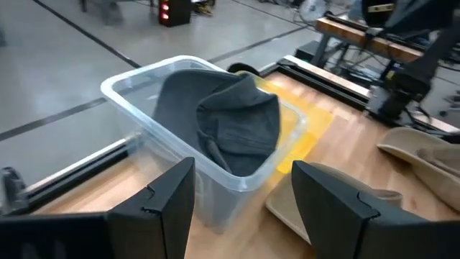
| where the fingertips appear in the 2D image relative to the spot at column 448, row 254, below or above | above |
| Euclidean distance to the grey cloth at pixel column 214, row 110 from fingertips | 28 cm |
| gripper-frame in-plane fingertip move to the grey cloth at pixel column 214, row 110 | left 4 cm; down 4 cm |
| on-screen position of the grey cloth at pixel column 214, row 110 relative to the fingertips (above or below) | above |
